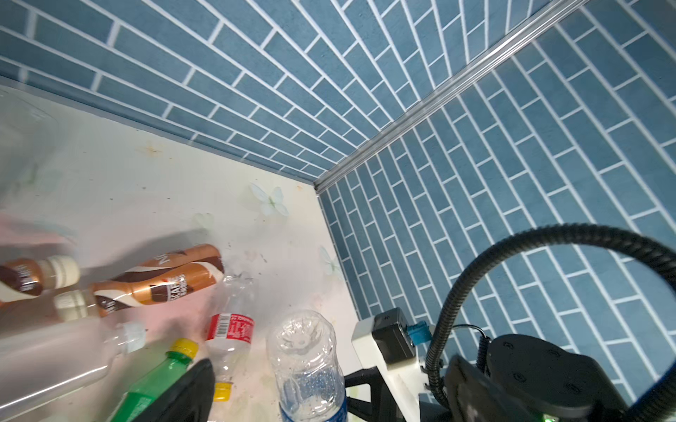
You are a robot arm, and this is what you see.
Q: If I want the fingers aimed exactly at the green bottle seen at (160, 378), how do I shift them without going forward?
[1] left 180 millimetres and up 160 millimetres
[2] right 180 millimetres and down 160 millimetres
[3] right 180 millimetres and up 160 millimetres
[4] left 180 millimetres and down 160 millimetres
A: [4] left 180 millimetres and down 160 millimetres
Q: In the left-right direction, how far is the brown bottle seen at (177, 273) from the fingers?
[1] left 189 millimetres
[2] right 189 millimetres
A: [1] left 189 millimetres
Q: Looking at this frame, how far are the fingertips from the white cap seen at (67, 270)?
[1] 80 millimetres
[2] 309 millimetres
[3] 125 millimetres
[4] 197 millimetres
A: [2] 309 millimetres
Q: Would moving the gripper 150 millimetres in its pointing direction leave it still before the green bottle seen at (160, 378)?
[1] Yes
[2] No
A: [2] No
Q: How far does the camera sit from the brown bottle seen at (177, 273)?
[1] 300 millimetres
[2] 761 millimetres
[3] 478 millimetres
A: [1] 300 millimetres
